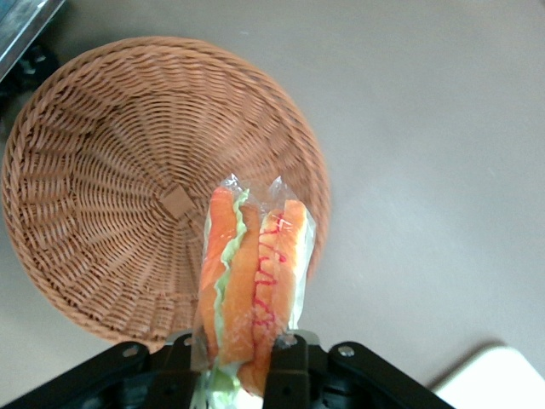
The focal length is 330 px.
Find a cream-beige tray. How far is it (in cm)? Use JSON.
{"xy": [503, 378], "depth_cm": 40.9}
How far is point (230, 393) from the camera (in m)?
0.107
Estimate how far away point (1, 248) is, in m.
0.353
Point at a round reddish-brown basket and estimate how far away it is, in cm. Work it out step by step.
Location: (111, 197)
Endpoints: (16, 252), (300, 113)
Size in the image = √((300 − 16)² + (252 − 113)²) = 316 px
Real size ≈ 28.5 cm
Distance from the camera = focal length × real size ÷ size in the image = 330 × 28.5 ÷ 316 = 29.8 cm
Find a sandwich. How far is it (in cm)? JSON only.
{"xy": [255, 273], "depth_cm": 12.4}
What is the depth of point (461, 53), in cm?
33.3
